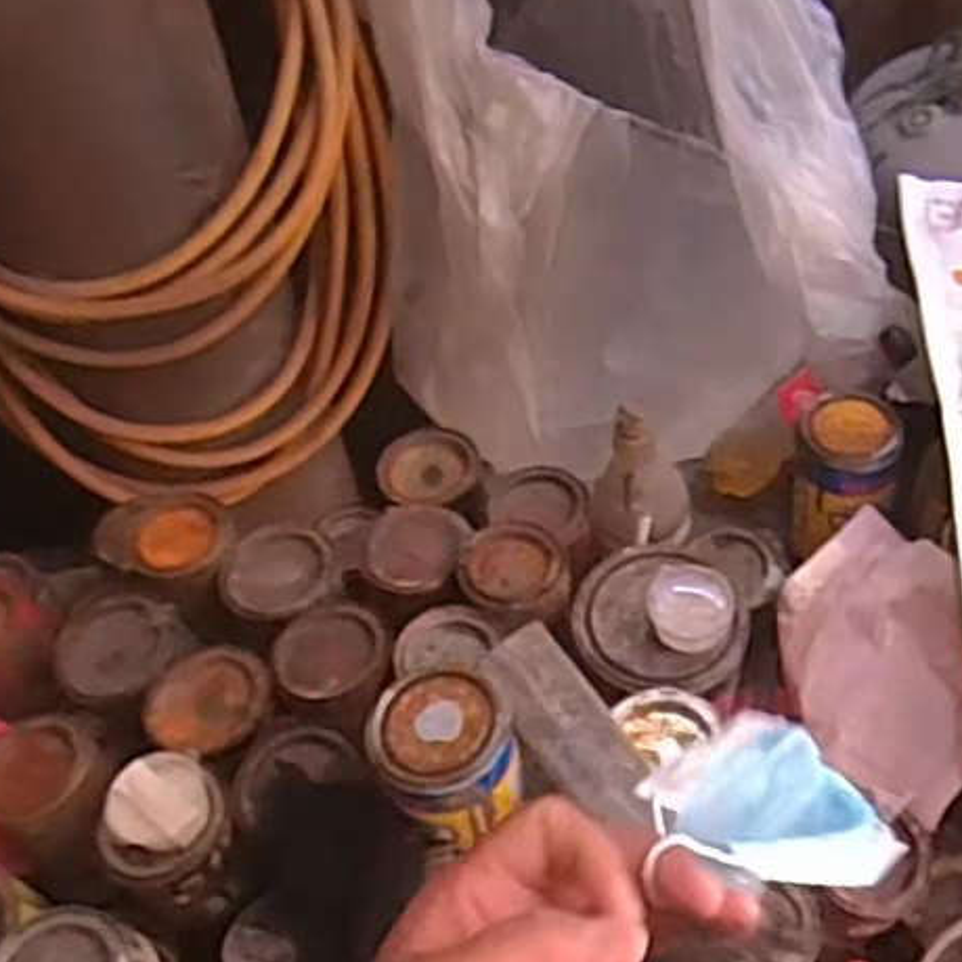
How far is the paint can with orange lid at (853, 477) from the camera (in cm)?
87.3
